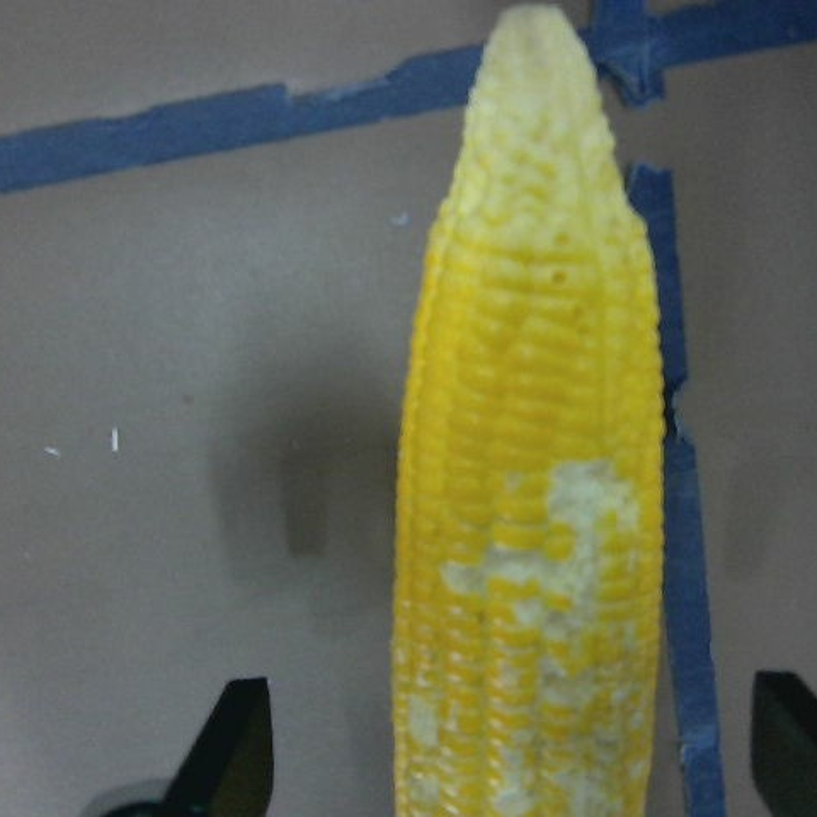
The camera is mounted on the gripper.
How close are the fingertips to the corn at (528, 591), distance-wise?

4.7 cm from the fingertips.

